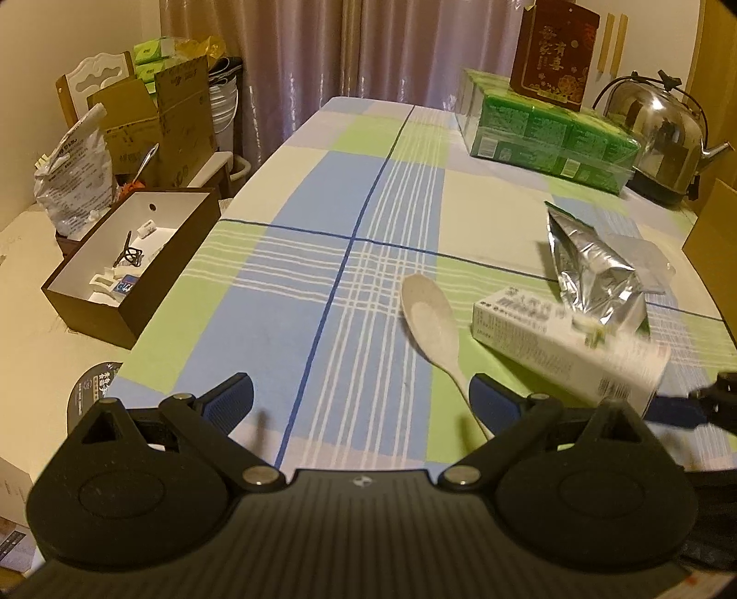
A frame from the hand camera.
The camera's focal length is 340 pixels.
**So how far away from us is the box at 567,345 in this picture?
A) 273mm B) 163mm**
B

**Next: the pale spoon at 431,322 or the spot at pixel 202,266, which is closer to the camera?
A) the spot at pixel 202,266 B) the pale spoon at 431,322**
B

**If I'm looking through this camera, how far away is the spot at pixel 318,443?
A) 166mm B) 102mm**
A

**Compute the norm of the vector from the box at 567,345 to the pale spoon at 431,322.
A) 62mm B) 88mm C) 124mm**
B

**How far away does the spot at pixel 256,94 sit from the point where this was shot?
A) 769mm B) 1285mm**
B

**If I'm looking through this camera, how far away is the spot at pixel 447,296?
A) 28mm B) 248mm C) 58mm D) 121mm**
B

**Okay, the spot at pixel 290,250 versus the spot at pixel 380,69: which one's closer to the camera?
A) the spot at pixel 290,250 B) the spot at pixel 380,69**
A

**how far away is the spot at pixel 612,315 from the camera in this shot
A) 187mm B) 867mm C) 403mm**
A

